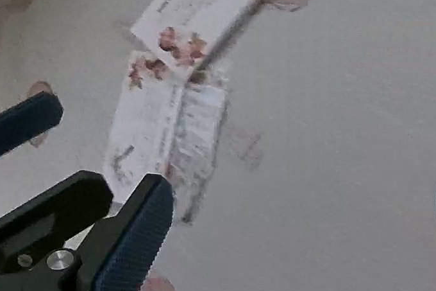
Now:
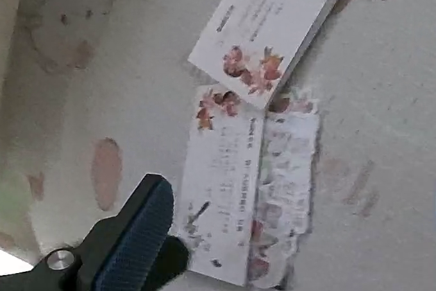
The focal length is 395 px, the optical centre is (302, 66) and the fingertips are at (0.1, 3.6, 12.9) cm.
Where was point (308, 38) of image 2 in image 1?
[228, 30]
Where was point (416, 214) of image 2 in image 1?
[293, 175]
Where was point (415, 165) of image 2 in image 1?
[298, 142]
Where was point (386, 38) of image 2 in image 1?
[287, 43]
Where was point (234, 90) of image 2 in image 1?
[162, 59]
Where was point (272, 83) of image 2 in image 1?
[195, 60]
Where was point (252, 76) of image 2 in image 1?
[180, 53]
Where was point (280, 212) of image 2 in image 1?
[189, 160]
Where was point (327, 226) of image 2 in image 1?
[225, 175]
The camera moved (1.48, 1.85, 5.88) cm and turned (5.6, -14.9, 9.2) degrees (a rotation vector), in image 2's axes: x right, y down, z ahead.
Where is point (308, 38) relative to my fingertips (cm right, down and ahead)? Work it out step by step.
In image 1: (228, 30)
Lens distortion: small
Without the rotation = (228, 30) rotated by (-5.6, 14.9, -9.2) degrees = (330, 73)
Parallax in y = 73 − 38 = 35 px
Pixels from centre = 73 − 66 = 7 px
Depth = (focal length × move down − pixels from centre × move ahead) ÷ parallax = (395 × 1.85 − 7 × 5.88) ÷ 35 = (730.75 − 41.16) ÷ 35 = 689.59 ÷ 35 = 19.7 cm
Right of the camera = (x − centre x) × depth ÷ focal length = (308 − 302) × 19.7 ÷ 395 = 0.3 cm
Down from the camera = (y − centre y) × depth ÷ focal length = (38 − 66) × 19.7 ÷ 395 = -1.4 cm
Offset = (right, down, depth) − fingertips = (0.3, -1.4, 19.7) − (0.1, 3.6, 12.9) = (0.2, -5.0, 6.8) cm
Would the fingertips close on that exact spot? no
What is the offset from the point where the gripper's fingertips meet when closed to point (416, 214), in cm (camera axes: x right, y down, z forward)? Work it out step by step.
In image 1: (293, 175)
Lens distortion: too large to triangulate
Depth ≈ 14.7 cm
Right of the camera ≈ 4.6 cm
Down from the camera ≈ 6.0 cm
Offset = (right, down, depth) − fingertips = (4.6, 6.0, 14.7) − (0.1, 3.6, 12.9) = (4.5, 2.4, 1.8) cm
Would the fingertips close on that exact spot? no
